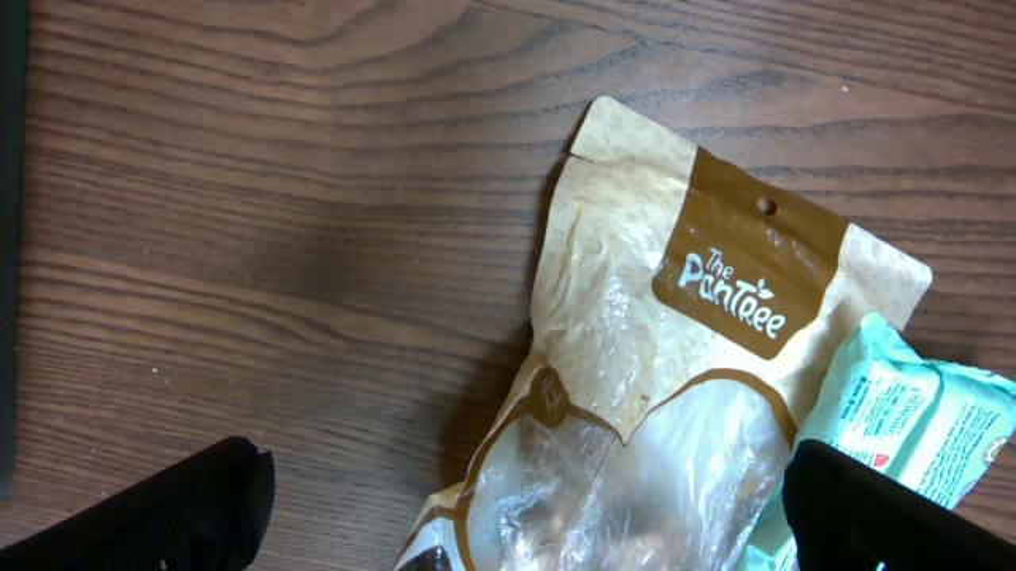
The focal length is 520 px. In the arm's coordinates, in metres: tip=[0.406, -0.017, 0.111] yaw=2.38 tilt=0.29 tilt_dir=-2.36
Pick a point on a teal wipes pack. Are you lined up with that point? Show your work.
Teal wipes pack: at (912, 413)
Where the gripper would land: (503, 322)
Error right in the image: about 0.145 m
Error up in the image: about -0.023 m
Image right, in the arm's axes = (cos(yaw), sin(yaw)) = (cos(2.38), sin(2.38)) = (-0.724, 0.690)
Image up, in the arm's axes = (-sin(yaw), cos(yaw)) = (-0.690, -0.724)
Move = error right * image right + error up * image up = 0.145 * (-0.724, 0.690) + (-0.023) * (-0.690, -0.724) = (-0.089, 0.117) m
Goal = tip + move = (0.406, -0.017) + (-0.089, 0.117) = (0.317, 0.100) m
Distance to move = sqrt((-0.089)^2 + 0.117^2) = 0.147 m
Lined up (within 0.02 m)? 0.147 >= 0.02, so no
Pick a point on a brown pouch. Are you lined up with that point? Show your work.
Brown pouch: at (710, 283)
Where the gripper would land: (503, 322)
Error right in the image: about 0.073 m
Error up in the image: about 0.022 m
Image right, in the arm's axes = (cos(yaw), sin(yaw)) = (cos(2.38), sin(2.38)) = (-0.724, 0.690)
Image up, in the arm's axes = (-sin(yaw), cos(yaw)) = (-0.690, -0.724)
Move = error right * image right + error up * image up = 0.073 * (-0.724, 0.690) + 0.022 * (-0.690, -0.724) = (-0.068, 0.034) m
Goal = tip + move = (0.406, -0.017) + (-0.068, 0.034) = (0.338, 0.017) m
Distance to move = sqrt((-0.068)^2 + 0.034^2) = 0.076 m
Lined up (within 0.02 m)? 0.076 >= 0.02, so no
